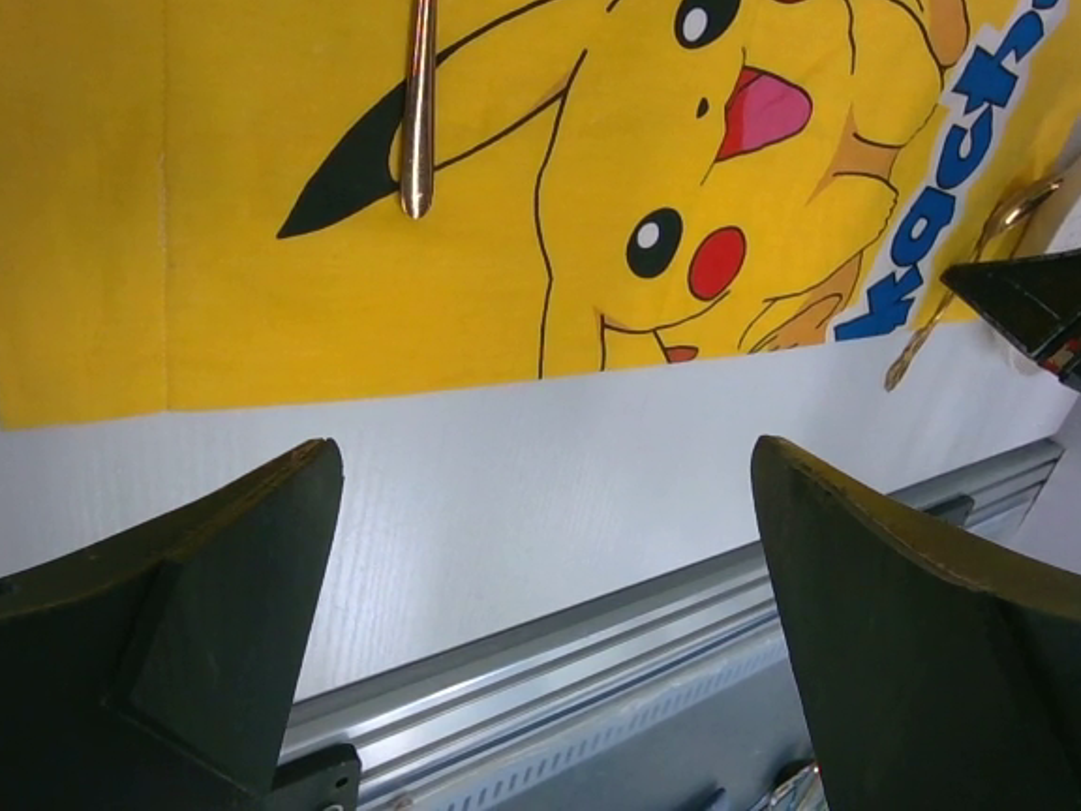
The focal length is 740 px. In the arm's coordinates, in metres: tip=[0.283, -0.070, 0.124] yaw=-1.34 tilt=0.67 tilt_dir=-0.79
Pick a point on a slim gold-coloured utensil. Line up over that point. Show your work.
Slim gold-coloured utensil: at (1010, 211)
Where the gripper would land: (348, 273)
Offset right in the picture ≈ 0.413 m
Offset up in the picture ≈ -0.061 m (as if seen from straight overhead; perspective puts the point's pixel above the landing spot)
Picture right, in the arm's axes = (cos(yaw), sin(yaw)) = (cos(-1.34), sin(-1.34)) = (0.229, -0.973)
Picture up, in the arm's axes = (-sin(yaw), cos(yaw)) = (0.973, 0.229)
Move = offset right × picture right + offset up × picture up = 0.413 × (0.229, -0.973) + (-0.061) × (0.973, 0.229) = (0.035, -0.416) m
New position = tip + move = (0.283, -0.070) + (0.035, -0.416) = (0.318, -0.486) m
Distance to move = √(0.035² + (-0.416)²) = 0.417 m
Lined up before moving (within 0.02 m)? 0.417 ≥ 0.02, so no
